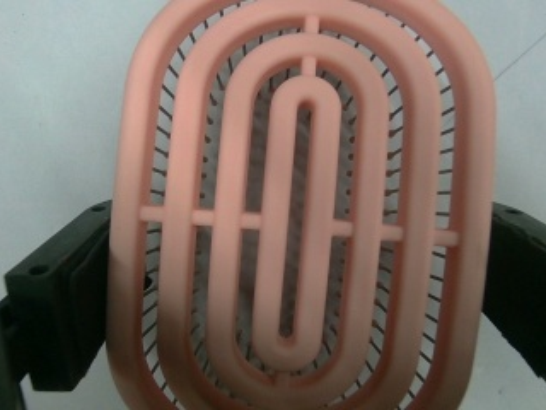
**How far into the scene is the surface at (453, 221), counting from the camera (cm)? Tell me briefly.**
I'd estimate 7.0 cm.

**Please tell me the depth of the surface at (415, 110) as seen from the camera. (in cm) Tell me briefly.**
Estimated at 6.9 cm.

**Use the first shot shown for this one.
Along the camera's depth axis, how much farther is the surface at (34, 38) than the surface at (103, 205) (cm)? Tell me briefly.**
Around 2.0 cm, I think.

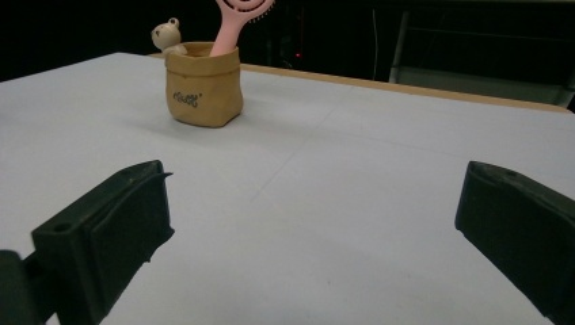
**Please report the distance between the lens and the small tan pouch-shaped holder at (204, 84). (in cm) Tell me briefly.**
Roughly 29.4 cm.

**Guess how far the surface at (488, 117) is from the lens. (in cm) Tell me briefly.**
Its depth is about 33.6 cm.

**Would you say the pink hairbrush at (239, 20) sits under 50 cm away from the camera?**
Yep.

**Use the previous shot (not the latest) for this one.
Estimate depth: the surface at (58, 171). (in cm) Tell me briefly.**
Around 10.2 cm.

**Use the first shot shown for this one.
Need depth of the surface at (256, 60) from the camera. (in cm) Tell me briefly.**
I'd say 6.8 cm.

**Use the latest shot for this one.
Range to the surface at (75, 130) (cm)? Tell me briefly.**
It's 32.1 cm away.

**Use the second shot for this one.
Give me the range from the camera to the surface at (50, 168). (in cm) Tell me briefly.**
It's about 25.9 cm away.

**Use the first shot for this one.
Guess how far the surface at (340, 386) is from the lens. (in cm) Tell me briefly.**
I'd say 6.7 cm.

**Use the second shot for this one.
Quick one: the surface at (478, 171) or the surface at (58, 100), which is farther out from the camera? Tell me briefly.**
The surface at (58, 100) lies farther out.

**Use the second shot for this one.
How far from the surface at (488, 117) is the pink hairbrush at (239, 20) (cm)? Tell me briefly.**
Around 29.9 cm.

